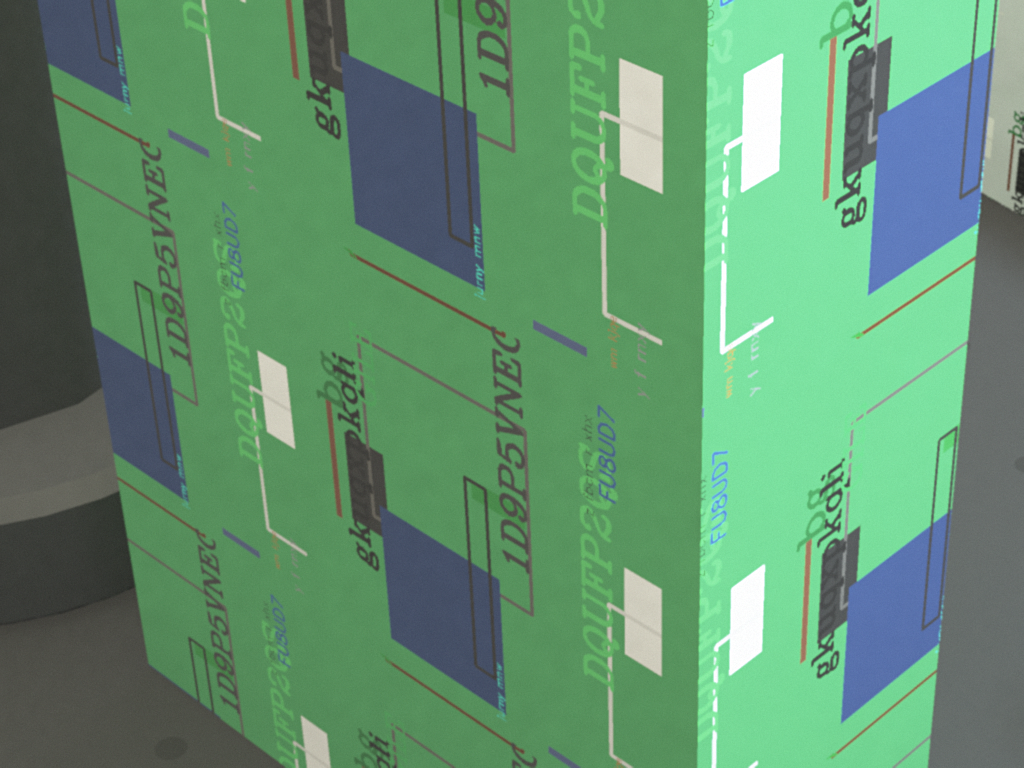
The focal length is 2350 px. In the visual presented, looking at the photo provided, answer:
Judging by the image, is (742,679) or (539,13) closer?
(539,13)

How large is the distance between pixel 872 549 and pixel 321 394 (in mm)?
98

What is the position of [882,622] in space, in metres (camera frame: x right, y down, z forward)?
(0.063, 0.041, 0.403)

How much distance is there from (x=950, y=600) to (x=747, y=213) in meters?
0.220

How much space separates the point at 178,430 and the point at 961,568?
7.30 inches

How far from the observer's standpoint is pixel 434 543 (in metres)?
0.404

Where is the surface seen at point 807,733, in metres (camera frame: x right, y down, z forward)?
(0.050, 0.059, 0.399)

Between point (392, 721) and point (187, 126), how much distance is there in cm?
12.0

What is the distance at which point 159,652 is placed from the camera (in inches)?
19.89

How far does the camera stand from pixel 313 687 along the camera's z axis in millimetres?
460

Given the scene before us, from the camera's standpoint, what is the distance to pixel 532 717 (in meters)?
0.406

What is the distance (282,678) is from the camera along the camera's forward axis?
0.468 m

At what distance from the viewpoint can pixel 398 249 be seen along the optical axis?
1.221ft

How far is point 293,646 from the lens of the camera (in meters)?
0.459

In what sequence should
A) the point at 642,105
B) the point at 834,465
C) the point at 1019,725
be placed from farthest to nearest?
1. the point at 1019,725
2. the point at 834,465
3. the point at 642,105

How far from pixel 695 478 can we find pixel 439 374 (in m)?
0.055

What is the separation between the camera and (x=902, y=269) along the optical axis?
1.181ft

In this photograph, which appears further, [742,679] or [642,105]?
[742,679]

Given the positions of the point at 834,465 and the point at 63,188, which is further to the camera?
the point at 63,188

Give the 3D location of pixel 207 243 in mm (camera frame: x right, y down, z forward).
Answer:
(-54, -25, 414)

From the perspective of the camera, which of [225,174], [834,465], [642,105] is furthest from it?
[225,174]

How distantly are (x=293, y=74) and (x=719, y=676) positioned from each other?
0.116 metres

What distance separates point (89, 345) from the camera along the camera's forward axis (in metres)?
0.531
